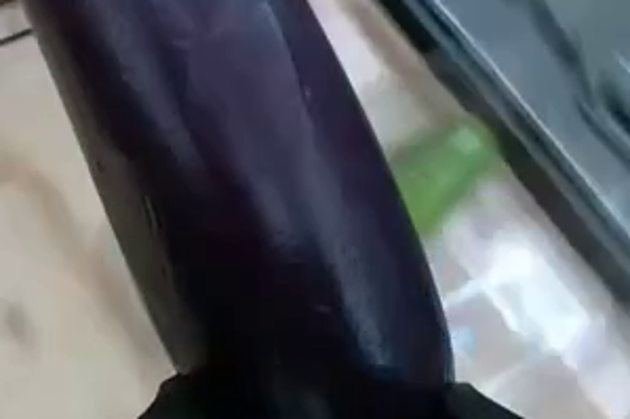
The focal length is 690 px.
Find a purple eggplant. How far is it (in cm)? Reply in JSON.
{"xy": [234, 154], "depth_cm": 8.9}
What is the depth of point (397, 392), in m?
0.096
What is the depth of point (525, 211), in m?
0.381
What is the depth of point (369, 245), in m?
0.094
